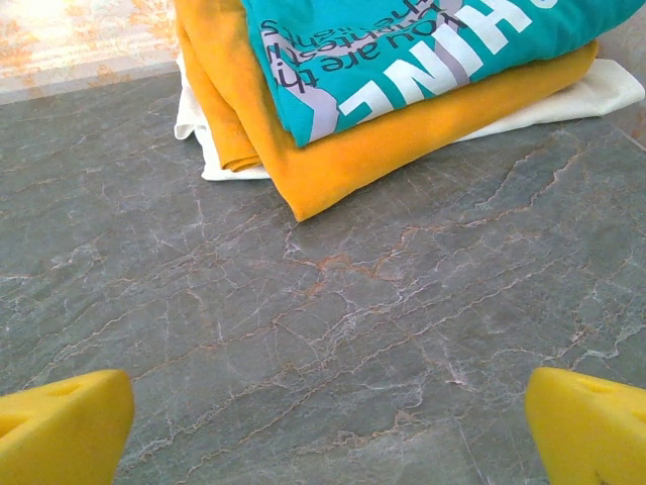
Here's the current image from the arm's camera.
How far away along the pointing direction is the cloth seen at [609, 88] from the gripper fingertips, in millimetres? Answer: 212 mm
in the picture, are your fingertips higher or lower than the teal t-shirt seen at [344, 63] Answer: lower
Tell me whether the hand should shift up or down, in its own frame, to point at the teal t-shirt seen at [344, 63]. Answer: up
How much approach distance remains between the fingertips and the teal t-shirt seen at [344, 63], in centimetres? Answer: 16.8 cm
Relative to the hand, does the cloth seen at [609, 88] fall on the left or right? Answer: right
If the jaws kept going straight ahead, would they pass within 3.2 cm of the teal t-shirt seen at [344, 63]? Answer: no
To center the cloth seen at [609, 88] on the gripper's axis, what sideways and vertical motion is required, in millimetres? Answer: 189 mm to the right, 49 mm up
